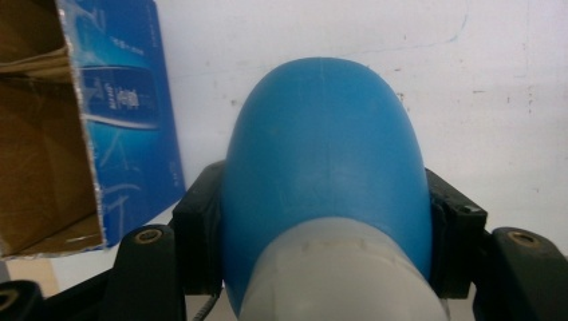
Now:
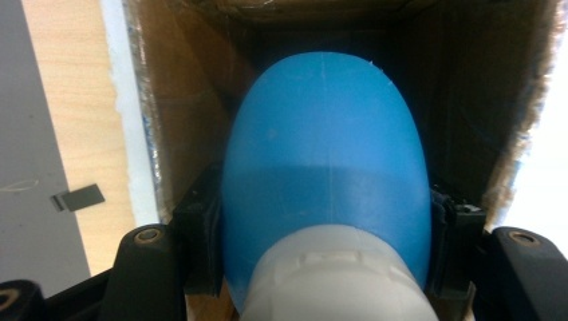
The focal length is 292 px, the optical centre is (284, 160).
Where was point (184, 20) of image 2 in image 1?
out of view
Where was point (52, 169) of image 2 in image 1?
hidden
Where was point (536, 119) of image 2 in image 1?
[80, 109]
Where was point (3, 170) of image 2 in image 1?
out of view
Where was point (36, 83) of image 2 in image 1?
out of view
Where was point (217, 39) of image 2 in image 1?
[19, 93]
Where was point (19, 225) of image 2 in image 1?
out of view
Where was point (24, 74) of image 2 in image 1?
out of view
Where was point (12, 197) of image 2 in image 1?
out of view
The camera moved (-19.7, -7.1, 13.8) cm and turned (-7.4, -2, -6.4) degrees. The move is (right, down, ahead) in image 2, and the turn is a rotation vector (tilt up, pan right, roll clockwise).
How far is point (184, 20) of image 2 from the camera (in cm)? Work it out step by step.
In image 1: out of view, so can't triangulate
Depth by eye ≈ 9.6 cm
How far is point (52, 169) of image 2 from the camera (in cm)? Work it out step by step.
In image 1: hidden, so can't triangulate
Depth by eye ≈ 98.9 cm
